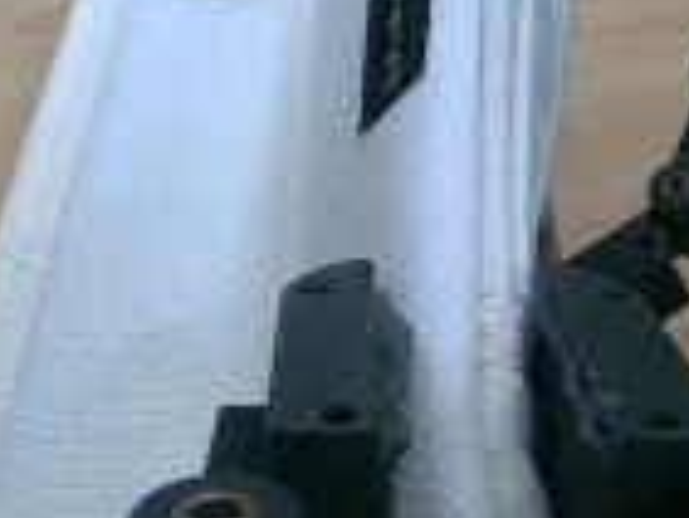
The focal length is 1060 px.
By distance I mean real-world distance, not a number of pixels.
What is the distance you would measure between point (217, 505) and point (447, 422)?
0.100 ft

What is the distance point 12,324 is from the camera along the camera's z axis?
19.2 centimetres

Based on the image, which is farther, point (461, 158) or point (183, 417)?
point (183, 417)

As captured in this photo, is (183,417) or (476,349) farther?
(183,417)

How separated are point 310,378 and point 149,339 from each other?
10.9 cm

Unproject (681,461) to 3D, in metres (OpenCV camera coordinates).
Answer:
(0.026, 0.016, 0.080)

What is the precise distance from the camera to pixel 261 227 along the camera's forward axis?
0.702 feet

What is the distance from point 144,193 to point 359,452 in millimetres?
144

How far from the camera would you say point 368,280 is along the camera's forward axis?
0.370 feet

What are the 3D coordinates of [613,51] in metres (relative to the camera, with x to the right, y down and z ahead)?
(0.081, -0.062, 0.324)

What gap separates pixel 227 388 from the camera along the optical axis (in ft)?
0.619

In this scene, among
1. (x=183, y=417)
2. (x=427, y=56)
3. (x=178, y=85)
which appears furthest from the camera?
(x=178, y=85)

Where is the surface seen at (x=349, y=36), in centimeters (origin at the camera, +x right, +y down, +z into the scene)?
(0.1, -3.9, 19.1)

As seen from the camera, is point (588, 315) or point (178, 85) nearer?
point (588, 315)

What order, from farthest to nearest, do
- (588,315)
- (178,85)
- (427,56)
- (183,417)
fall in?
1. (178,85)
2. (183,417)
3. (427,56)
4. (588,315)

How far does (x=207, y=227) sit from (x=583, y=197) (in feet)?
0.350

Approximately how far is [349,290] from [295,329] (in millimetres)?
12

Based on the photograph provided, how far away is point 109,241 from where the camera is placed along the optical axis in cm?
20.8

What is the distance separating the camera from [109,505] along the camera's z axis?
172 mm

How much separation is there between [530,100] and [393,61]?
2.8 cm

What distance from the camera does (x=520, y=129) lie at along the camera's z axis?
140mm

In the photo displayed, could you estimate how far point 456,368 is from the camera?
105 mm

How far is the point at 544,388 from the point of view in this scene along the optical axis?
10.1 centimetres
